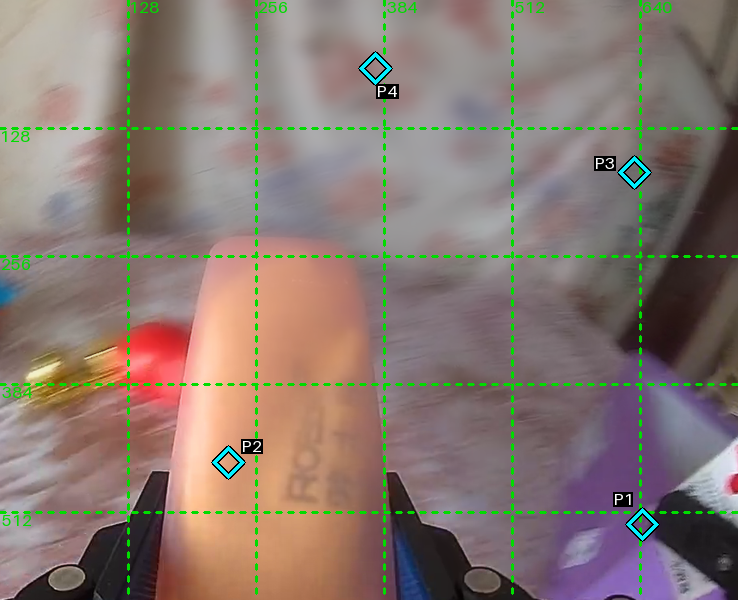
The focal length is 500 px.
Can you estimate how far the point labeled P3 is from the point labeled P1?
131.3 centimeters
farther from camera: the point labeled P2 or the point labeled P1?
the point labeled P1
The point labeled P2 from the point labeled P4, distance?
73.4 centimeters
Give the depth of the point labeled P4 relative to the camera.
71.5 centimeters
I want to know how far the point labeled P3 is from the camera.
127.0 centimeters
